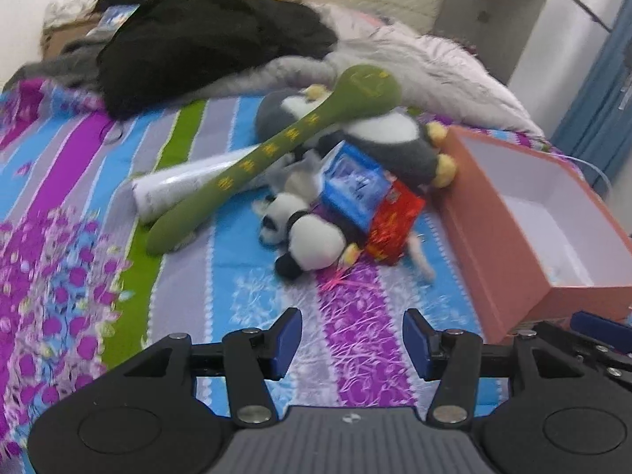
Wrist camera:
Reading the photo right to left like a line of Arabic text, do you come to the black garment located at column 182, row 40 before or after the photo's centre?
1: after
2: before
1: after

Which is more likely to get stuck when fed through a small hole, the red packet located at column 394, row 219 or the black garment located at column 182, row 40?
1: the red packet
2: the black garment
2: the black garment

